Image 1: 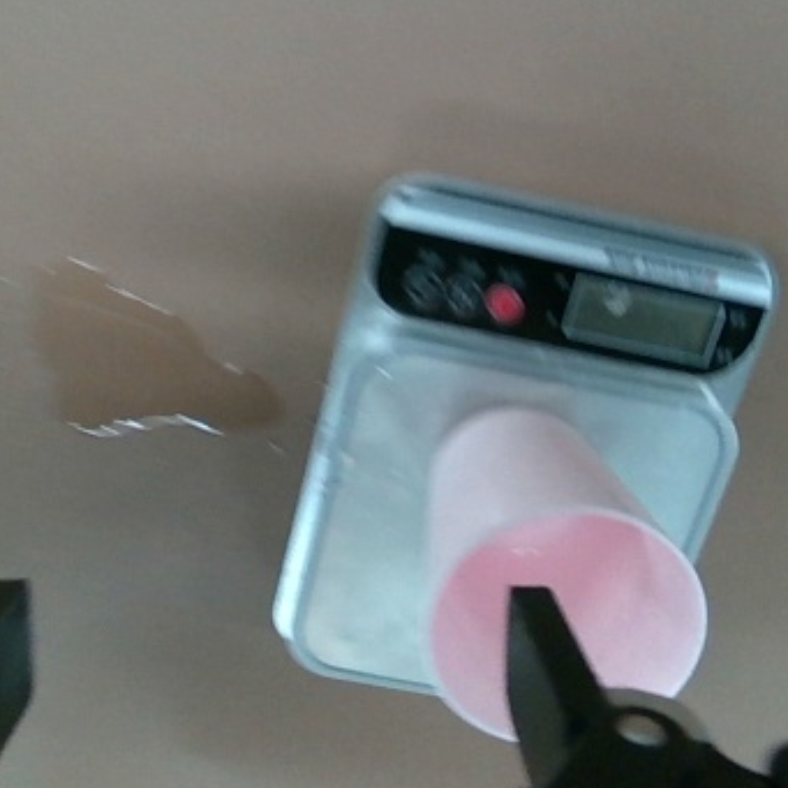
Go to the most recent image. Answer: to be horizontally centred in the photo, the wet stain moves right.
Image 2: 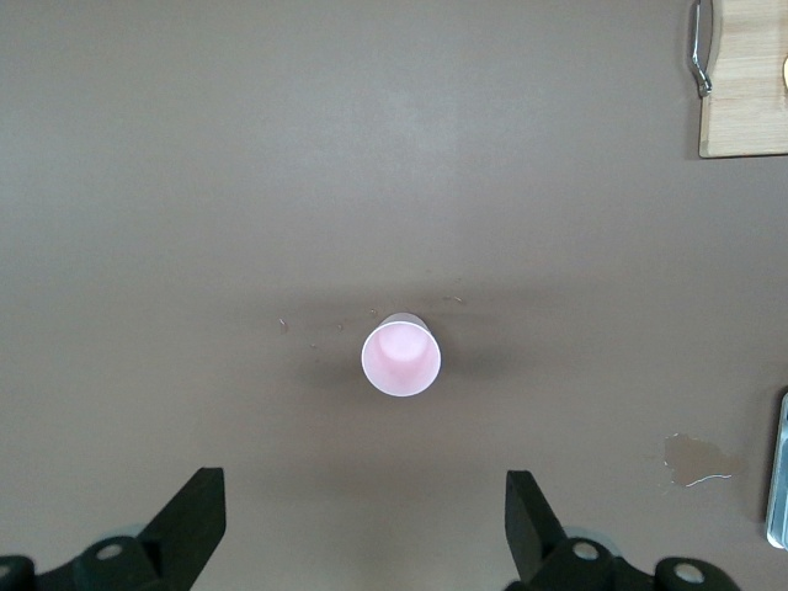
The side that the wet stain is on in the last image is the right.
